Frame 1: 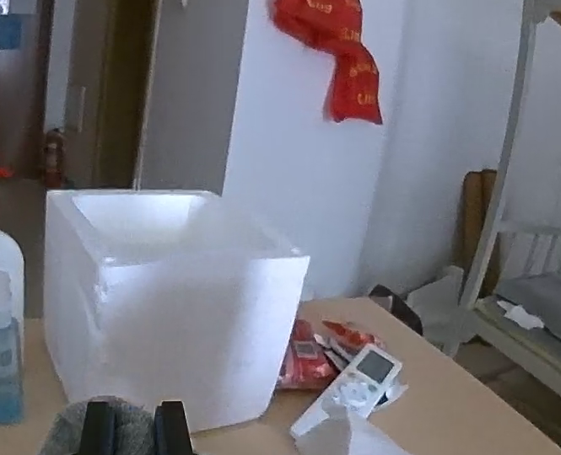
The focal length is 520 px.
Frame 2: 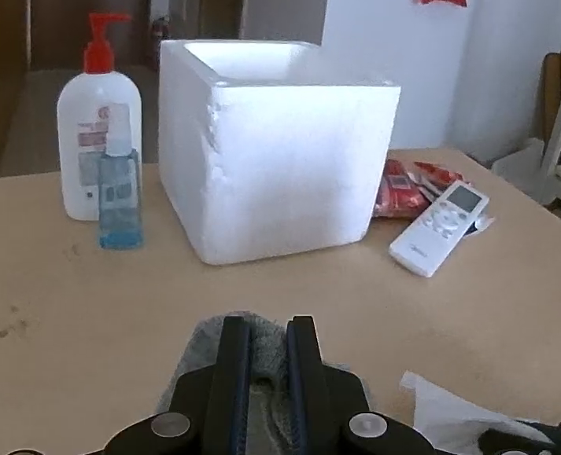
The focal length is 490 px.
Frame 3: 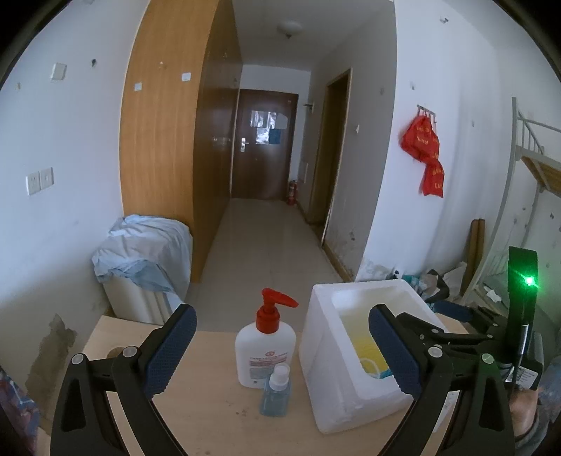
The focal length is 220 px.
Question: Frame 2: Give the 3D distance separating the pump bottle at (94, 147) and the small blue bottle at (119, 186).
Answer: 0.05 metres

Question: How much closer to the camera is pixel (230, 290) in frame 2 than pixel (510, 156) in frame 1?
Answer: 1.14 metres

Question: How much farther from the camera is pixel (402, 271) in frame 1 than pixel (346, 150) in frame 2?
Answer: 2.02 metres

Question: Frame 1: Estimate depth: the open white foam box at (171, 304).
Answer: 0.35 metres

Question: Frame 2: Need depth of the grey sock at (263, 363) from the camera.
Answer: 0.12 metres

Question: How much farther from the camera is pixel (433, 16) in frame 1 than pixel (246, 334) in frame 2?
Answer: 1.93 metres

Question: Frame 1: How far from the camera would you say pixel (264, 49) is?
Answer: 1.68 metres

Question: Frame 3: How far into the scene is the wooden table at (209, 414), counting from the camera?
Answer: 0.24 metres

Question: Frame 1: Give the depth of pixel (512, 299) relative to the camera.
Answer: 1.70 metres

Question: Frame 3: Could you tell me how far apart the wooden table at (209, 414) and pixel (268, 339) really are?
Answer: 0.17 metres

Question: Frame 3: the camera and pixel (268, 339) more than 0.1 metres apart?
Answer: yes

